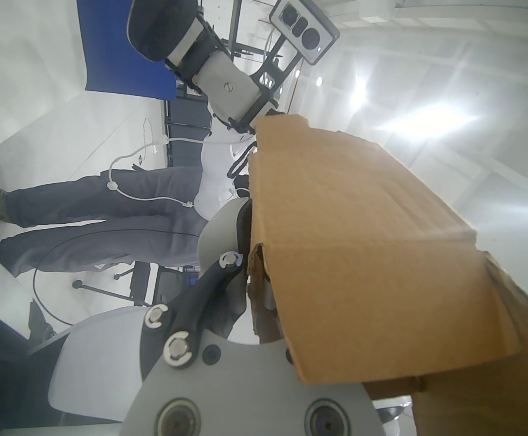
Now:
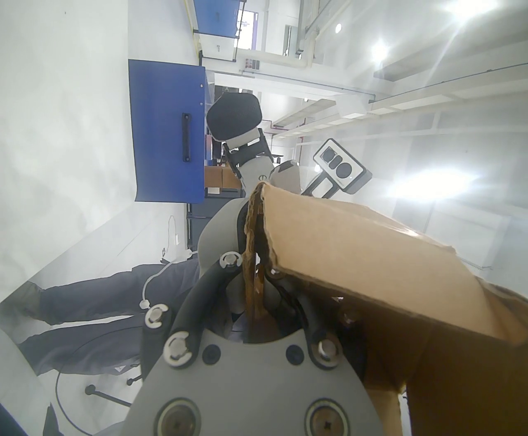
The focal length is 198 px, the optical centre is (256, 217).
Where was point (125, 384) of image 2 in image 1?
[112, 278]
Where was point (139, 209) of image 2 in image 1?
[105, 106]
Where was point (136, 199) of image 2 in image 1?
[87, 87]
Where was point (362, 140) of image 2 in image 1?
[376, 54]
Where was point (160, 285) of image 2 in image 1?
[132, 190]
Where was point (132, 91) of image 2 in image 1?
out of view
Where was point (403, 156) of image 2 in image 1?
[413, 83]
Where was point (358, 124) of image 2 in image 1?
[377, 32]
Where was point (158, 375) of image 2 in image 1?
on the gripper
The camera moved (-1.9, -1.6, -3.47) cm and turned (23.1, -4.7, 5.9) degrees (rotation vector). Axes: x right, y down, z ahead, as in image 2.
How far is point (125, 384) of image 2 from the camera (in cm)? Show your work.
Match in image 1: (112, 278)
Lens distortion: too large to triangulate
Estimated depth: about 164.2 cm
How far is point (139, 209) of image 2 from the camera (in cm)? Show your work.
Match in image 1: (105, 106)
Lens distortion: too large to triangulate
Estimated depth: about 212.7 cm
